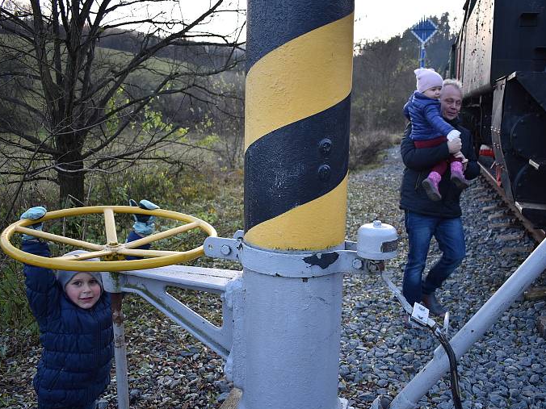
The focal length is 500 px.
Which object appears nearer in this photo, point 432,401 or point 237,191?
point 432,401

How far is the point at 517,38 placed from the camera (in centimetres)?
555

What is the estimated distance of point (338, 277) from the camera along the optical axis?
142 cm

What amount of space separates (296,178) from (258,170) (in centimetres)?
11

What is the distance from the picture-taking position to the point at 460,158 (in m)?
3.44

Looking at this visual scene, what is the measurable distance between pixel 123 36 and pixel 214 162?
6.85m

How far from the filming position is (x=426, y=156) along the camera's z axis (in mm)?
3428

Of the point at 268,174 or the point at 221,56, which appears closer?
the point at 268,174

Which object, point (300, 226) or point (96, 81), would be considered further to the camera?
point (96, 81)

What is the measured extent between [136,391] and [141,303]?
1388 mm

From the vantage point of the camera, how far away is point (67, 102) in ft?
17.7

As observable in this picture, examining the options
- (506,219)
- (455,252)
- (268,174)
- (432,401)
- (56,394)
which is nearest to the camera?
(268,174)

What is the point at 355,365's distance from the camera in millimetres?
3244

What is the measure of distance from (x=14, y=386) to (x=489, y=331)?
3.26 meters

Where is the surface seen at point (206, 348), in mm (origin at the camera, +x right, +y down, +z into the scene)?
(-472, 1025, 3554)

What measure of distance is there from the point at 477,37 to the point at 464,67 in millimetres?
1845

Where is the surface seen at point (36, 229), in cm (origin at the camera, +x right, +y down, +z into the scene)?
(-97, 10, 208)

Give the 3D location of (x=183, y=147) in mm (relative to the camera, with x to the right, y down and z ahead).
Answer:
(-1493, -961, 8438)

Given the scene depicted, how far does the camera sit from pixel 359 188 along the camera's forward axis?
10.3 metres

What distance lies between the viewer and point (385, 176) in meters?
11.8

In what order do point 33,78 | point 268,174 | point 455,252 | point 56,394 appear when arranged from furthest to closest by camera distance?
1. point 33,78
2. point 455,252
3. point 56,394
4. point 268,174

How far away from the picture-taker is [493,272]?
472cm

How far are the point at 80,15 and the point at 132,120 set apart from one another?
52.0 inches
